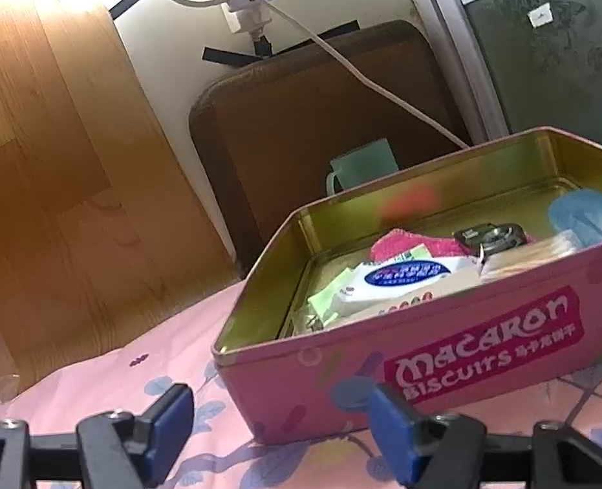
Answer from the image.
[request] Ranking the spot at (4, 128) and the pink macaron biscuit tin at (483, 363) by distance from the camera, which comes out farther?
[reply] spot at (4, 128)
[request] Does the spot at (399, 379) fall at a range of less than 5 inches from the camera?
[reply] No
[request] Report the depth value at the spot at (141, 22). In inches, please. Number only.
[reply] 22.2
